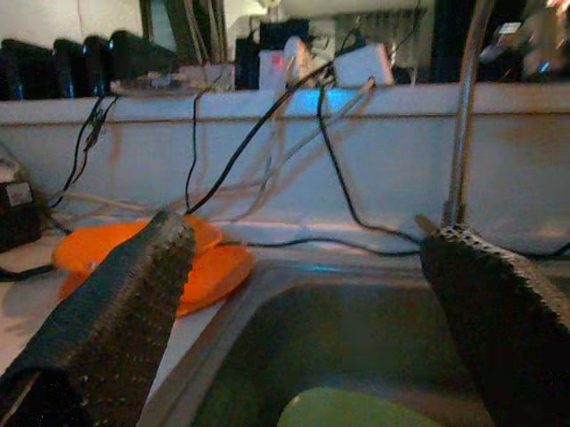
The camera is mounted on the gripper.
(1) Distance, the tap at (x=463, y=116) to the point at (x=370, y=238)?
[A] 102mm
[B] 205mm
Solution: [B] 205mm
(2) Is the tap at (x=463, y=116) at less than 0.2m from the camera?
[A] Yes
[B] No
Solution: [B] No
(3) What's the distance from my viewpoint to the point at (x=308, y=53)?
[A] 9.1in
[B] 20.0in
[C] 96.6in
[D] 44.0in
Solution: [B] 20.0in
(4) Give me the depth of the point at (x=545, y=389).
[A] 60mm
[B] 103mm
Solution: [A] 60mm
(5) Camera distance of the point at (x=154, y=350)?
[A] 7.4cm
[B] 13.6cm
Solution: [A] 7.4cm
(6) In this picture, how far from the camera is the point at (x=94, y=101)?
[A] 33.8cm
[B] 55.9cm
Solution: [B] 55.9cm
